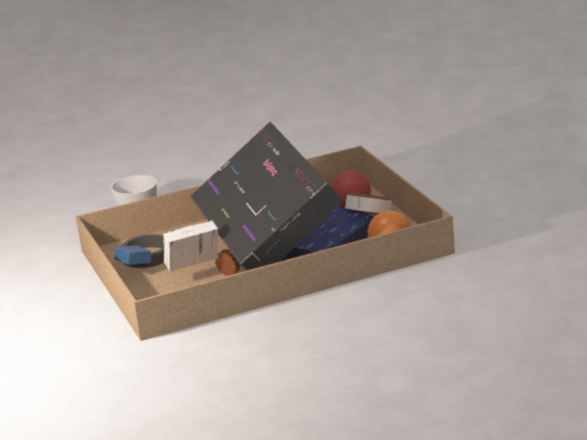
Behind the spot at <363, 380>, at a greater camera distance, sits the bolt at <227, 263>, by thirty-five centimetres.
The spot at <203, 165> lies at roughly three hundred fifteen centimetres from the camera.
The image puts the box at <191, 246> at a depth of two hundred sixty centimetres.
